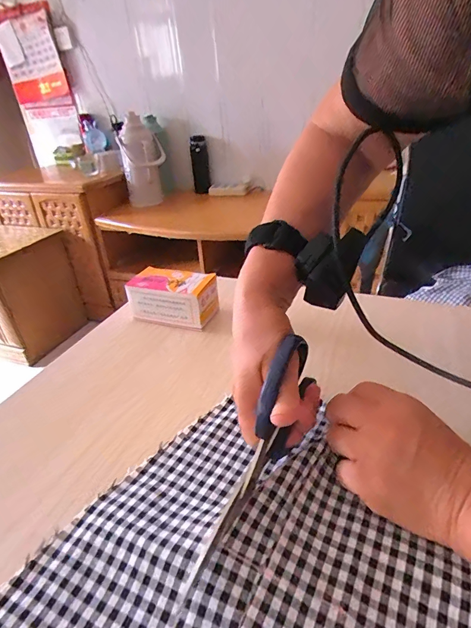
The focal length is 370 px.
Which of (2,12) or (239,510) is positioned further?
(2,12)

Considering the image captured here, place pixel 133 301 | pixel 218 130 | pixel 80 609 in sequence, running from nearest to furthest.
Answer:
pixel 80 609 < pixel 133 301 < pixel 218 130

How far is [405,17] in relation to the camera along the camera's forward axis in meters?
0.247

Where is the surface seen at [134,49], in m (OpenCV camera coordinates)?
(-0.623, -1.638, 2.315)

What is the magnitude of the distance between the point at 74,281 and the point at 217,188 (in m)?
0.788

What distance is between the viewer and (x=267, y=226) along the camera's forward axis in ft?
1.035

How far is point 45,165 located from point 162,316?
1.955 metres

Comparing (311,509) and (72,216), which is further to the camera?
(72,216)

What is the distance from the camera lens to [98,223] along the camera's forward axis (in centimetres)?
148.3

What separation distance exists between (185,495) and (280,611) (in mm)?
100

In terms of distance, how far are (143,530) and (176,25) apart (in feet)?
7.240

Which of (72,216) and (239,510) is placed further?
(72,216)

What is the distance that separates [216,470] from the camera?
30.5 cm

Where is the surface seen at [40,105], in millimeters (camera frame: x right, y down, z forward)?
(-987, -1056, 1897)

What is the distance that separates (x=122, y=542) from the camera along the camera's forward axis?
0.252m

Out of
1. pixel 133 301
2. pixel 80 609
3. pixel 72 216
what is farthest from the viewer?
pixel 72 216

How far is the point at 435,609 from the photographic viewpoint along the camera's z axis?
21.5cm

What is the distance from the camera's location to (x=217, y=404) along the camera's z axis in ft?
1.197

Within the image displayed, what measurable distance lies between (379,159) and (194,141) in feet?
5.006

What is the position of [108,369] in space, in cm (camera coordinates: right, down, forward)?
(-14.7, 6.4, 43.3)

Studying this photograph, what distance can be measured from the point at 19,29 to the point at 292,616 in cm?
251.6

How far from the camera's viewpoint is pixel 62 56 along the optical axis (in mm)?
1858

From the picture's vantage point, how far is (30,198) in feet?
5.266
